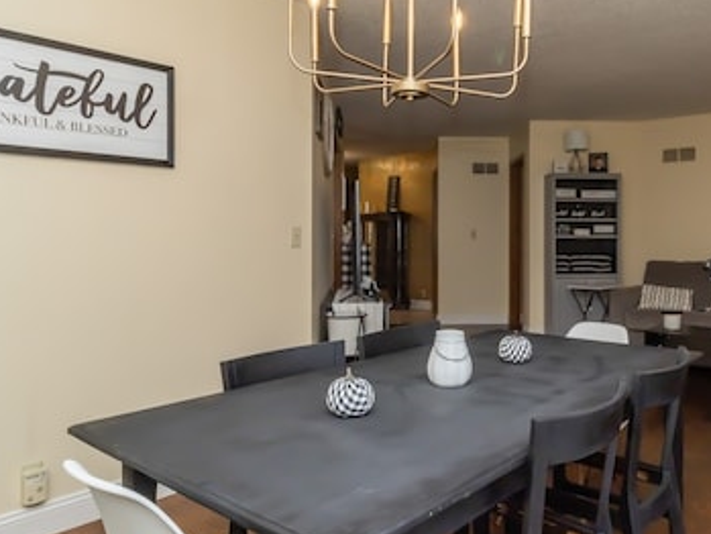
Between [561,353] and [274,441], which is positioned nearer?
[274,441]

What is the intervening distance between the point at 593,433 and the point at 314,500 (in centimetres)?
59

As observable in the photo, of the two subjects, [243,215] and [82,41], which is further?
[243,215]

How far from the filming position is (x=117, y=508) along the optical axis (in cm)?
105

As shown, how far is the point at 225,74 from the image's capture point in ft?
9.42

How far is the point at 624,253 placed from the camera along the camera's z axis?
6.01 metres

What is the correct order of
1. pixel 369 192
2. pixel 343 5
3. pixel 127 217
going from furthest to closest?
pixel 369 192, pixel 343 5, pixel 127 217

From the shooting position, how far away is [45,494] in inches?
95.6

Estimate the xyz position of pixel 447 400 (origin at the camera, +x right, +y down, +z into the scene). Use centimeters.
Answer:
(24, 34, 158)

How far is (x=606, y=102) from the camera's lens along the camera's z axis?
202 inches

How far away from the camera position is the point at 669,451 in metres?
1.73

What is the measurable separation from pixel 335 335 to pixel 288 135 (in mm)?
1410

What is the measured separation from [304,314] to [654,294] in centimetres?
353

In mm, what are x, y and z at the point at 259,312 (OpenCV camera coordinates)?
(-444, 219, 3057)

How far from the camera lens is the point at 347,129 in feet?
22.5

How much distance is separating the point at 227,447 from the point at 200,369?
163cm

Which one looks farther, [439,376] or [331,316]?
[331,316]

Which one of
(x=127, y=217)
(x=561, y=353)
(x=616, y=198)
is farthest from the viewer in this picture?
(x=616, y=198)

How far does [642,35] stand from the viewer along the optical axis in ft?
11.1

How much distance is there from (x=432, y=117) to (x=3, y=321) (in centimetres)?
452

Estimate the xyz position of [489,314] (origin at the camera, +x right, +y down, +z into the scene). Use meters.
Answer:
(1.59, 0.56, 7.11)

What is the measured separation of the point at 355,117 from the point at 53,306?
13.9 ft

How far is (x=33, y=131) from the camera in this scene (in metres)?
2.35
